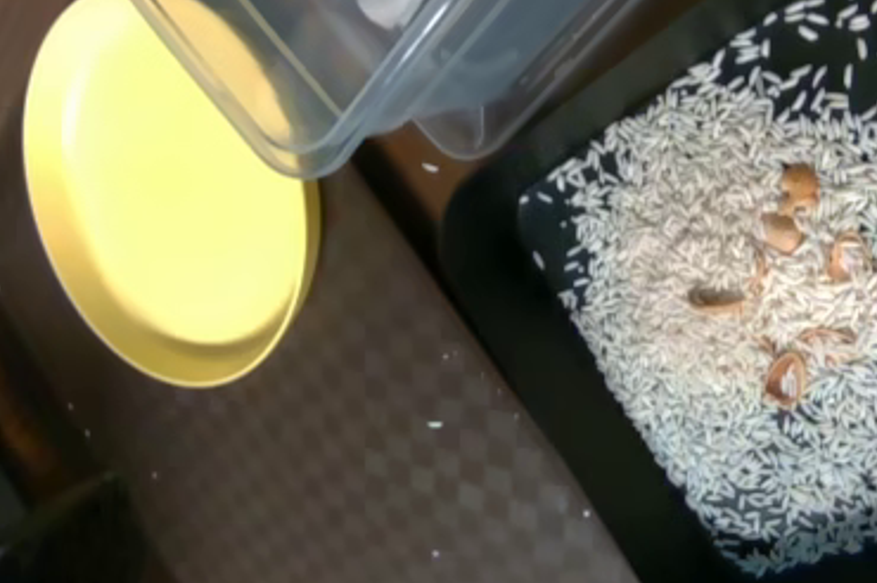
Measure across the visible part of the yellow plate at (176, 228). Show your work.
Physical size ≈ 17.5 cm
Edges: (30, 84), (280, 333)
Size in pixels = √((280 − 30)² + (333 − 84)²) = 353 px
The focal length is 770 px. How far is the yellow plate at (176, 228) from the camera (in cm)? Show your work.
Depth = focal length × physical size ÷ size in pixels = 770 × 17.5 ÷ 353 = 38.2 cm
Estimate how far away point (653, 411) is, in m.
0.28
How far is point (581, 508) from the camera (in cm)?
30.6
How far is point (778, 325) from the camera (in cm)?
25.3
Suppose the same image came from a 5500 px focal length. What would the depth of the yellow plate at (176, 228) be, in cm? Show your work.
Depth = focal length × physical size ÷ size in pixels = 5500 × 17.5 ÷ 353 = 272.7 cm
